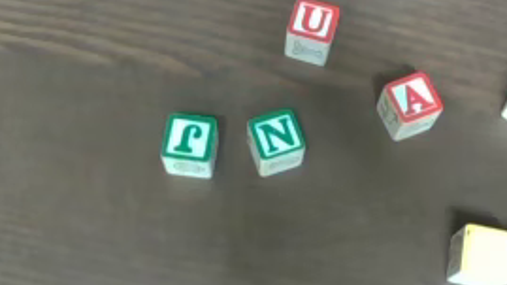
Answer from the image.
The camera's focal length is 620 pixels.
[INFO] width of the green-lettered cube located at x=189, y=144 in scene: 3 centimeters
[INFO] the green-lettered cube located at x=189, y=144 observed depth: 37 centimeters
